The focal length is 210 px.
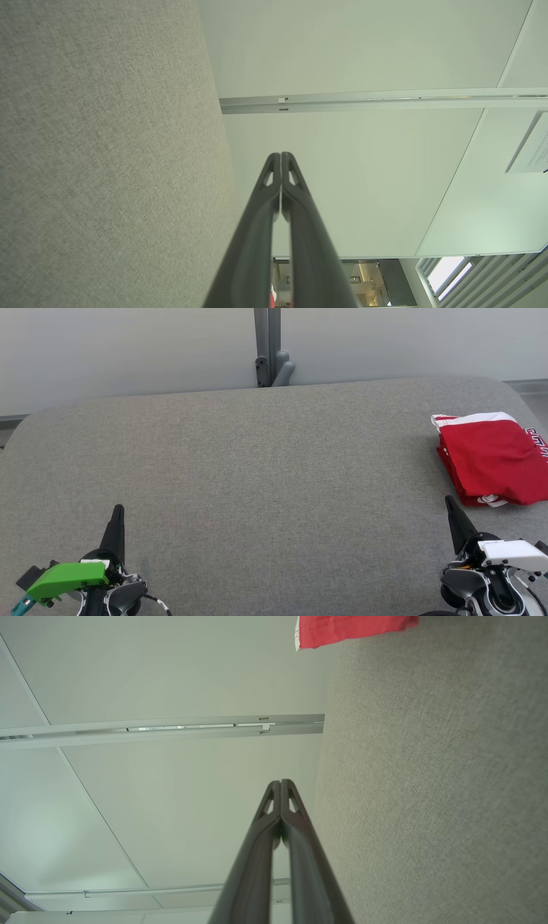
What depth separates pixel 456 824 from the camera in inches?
5.48

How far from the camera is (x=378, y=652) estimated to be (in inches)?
8.59

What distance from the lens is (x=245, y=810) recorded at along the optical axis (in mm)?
990

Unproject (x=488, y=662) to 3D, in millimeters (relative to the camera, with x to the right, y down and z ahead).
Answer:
(120, -61, 113)

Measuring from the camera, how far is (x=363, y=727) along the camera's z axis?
0.824 ft

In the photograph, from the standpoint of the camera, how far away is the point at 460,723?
5.24 inches

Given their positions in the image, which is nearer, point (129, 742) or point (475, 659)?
point (475, 659)

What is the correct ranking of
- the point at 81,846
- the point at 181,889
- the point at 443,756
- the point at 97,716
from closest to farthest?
the point at 443,756 < the point at 97,716 < the point at 81,846 < the point at 181,889

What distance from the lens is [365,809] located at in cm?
25.2

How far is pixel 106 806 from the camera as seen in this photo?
914 millimetres

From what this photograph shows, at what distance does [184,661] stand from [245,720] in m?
0.261

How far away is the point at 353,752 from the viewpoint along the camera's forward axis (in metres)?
0.280

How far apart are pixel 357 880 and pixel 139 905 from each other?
163.3 centimetres

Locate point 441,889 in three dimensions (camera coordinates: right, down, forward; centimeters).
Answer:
(12.4, 8.9, 15.3)

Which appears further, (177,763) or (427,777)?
(177,763)

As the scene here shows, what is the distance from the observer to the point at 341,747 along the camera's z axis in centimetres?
32.2

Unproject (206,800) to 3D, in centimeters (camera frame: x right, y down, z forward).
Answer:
(-30.7, 13.7, 94.0)

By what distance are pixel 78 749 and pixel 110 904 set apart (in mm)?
1147

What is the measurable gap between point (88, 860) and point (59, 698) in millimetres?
873

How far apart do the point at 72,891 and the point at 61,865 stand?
10.62 inches

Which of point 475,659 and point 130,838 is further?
point 130,838

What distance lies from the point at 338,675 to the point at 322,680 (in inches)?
15.89

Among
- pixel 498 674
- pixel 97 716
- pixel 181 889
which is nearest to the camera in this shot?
pixel 498 674
